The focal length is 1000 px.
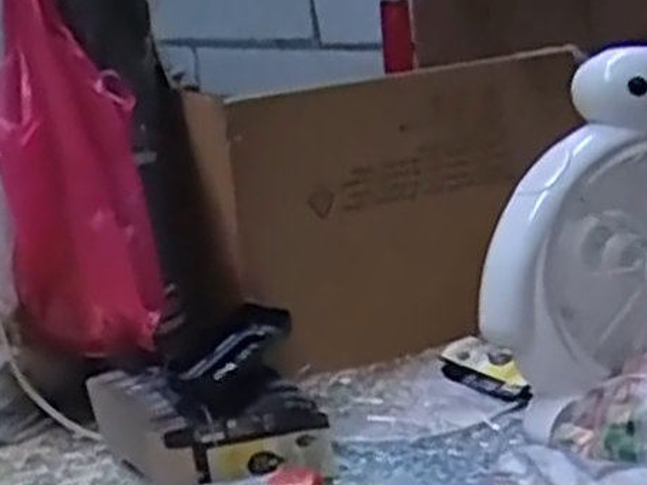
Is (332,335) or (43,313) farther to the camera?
(332,335)

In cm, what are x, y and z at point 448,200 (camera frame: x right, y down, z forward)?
(11.6, -3.9, 92.1)

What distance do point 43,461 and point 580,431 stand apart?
0.420m

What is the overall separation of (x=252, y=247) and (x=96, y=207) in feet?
0.561

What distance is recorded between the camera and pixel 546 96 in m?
0.944

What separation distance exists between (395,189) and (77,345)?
0.314m

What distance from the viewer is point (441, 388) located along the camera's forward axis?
85.1cm

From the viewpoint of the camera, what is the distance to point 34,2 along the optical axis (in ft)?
2.421

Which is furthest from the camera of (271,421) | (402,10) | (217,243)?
(402,10)

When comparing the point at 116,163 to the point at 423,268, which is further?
the point at 423,268

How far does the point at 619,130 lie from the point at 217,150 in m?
0.322

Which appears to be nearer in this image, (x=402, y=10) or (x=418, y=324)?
(x=418, y=324)

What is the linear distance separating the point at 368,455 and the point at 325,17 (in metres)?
1.516

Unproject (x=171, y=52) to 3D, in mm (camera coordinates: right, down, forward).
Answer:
(-363, -455, 2370)

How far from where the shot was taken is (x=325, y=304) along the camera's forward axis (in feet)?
3.016

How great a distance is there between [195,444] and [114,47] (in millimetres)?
318

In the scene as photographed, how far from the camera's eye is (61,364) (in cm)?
86.9

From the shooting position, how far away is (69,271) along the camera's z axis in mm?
767

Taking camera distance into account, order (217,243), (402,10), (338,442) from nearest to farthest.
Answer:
(338,442), (217,243), (402,10)

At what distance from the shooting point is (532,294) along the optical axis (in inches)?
28.90

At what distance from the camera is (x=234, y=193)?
847 millimetres

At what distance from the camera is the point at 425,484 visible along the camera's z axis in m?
0.719

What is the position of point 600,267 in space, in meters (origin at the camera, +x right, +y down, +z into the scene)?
(0.206, 0.018, 0.736)
